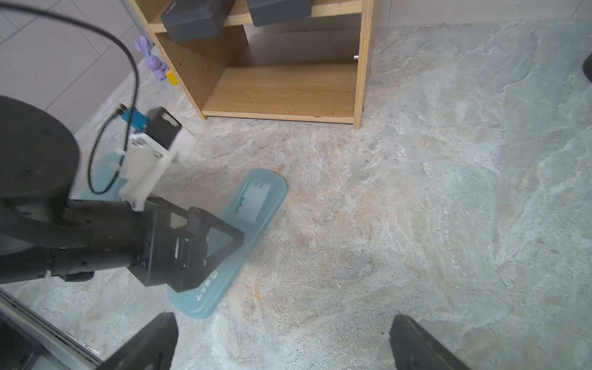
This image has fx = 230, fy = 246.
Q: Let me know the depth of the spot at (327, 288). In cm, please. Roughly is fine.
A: 27
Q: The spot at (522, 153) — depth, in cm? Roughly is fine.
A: 32
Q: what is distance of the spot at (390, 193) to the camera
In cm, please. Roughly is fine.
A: 32
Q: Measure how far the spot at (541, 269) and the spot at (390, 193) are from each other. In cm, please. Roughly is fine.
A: 16
